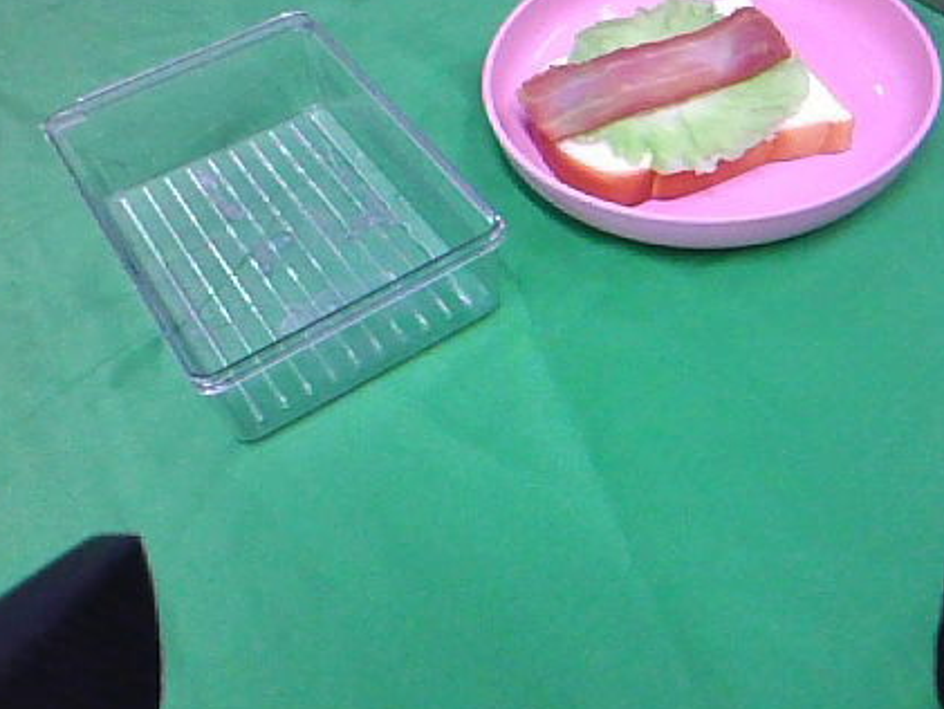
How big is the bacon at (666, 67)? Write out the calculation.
Real size ≈ 12.5 cm
Opposite edges: (527, 113), (776, 32)
Size in the image = √((776 - 527)² + (113 - 32)²) = 262 px
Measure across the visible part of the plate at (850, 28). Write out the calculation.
Real size ≈ 20.8 cm
Opposite edges: (483, 93), (940, 93)
Size in the image = 940 - 483 = 457 px
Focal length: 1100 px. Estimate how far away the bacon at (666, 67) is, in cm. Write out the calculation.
Distance = focal length × real size / size in the image = 1100 × 12.5 / 262 = 52.5 cm
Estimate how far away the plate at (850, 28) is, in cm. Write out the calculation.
Distance = focal length × real size / size in the image = 1100 × 20.8 / 457 = 50.1 cm
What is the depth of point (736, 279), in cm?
47.4
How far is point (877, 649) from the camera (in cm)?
36.7
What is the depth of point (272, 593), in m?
0.395
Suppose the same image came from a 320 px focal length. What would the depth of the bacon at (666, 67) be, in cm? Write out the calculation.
Distance = focal length × real size / size in the image = 320 × 12.5 / 262 = 15.3 cm
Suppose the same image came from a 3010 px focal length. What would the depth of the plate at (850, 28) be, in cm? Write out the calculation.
Distance = focal length × real size / size in the image = 3010 × 20.8 / 457 = 137.0 cm
